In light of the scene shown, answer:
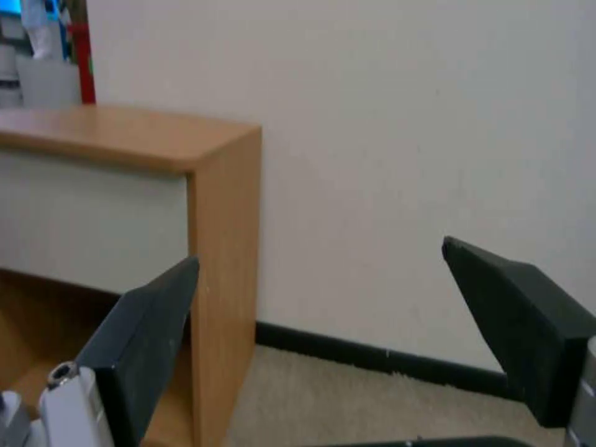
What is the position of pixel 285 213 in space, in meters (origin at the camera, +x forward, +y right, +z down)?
(0.754, -0.034, -0.024)

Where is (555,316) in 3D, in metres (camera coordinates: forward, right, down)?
(0.078, 0.067, 0.018)

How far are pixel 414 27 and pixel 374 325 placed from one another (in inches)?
21.39

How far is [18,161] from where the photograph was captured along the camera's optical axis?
0.423 meters

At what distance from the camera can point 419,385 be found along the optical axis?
797mm

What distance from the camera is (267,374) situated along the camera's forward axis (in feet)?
2.499

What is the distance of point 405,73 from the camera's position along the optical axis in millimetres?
635

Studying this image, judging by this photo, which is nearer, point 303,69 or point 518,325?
point 518,325

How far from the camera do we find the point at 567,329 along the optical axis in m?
0.074

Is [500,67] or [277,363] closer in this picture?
[500,67]

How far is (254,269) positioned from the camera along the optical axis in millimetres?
751

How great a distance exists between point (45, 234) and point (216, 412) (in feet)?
1.208

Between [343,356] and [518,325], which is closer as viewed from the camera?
[518,325]

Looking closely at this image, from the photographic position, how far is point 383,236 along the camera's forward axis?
73.7cm

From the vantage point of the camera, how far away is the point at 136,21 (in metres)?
0.676

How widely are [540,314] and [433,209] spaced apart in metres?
0.674

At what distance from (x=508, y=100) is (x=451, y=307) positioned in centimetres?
38.3
